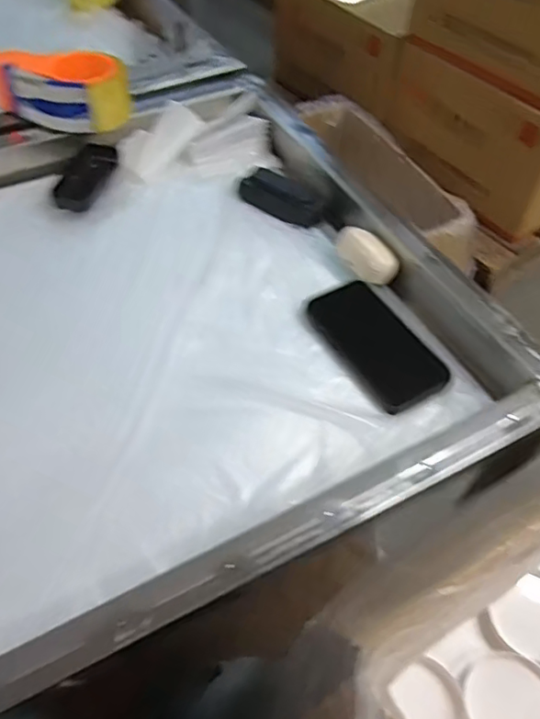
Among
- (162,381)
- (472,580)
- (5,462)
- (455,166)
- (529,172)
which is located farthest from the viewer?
(455,166)

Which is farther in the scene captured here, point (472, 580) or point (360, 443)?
point (360, 443)

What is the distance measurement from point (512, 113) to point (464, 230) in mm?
353

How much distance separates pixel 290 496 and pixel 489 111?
1.303 m

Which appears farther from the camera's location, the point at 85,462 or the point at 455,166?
the point at 455,166

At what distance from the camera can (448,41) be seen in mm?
1403

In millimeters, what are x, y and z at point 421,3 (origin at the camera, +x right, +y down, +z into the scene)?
(364, -854, 1398)

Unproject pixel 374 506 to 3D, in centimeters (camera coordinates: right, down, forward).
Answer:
(7.5, 10.6, 40.9)

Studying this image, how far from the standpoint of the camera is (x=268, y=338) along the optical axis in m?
0.550

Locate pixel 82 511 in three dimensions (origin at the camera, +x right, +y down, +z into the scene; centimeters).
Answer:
(-14.6, 11.8, 43.8)

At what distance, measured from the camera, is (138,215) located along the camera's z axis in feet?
2.207

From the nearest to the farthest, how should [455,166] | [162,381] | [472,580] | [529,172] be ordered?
[472,580] < [162,381] < [529,172] < [455,166]

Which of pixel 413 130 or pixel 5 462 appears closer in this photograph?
pixel 5 462

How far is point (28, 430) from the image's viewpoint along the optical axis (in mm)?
477

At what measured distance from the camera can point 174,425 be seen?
1.584 ft

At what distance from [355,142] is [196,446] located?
135.2 centimetres

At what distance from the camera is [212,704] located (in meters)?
0.535

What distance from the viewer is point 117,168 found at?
69.9cm

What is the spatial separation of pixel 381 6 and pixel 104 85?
4.201ft

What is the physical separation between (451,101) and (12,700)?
5.024 ft

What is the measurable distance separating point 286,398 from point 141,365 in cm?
13.5

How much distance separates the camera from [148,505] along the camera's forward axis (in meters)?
0.441

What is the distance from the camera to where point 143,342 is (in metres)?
0.536
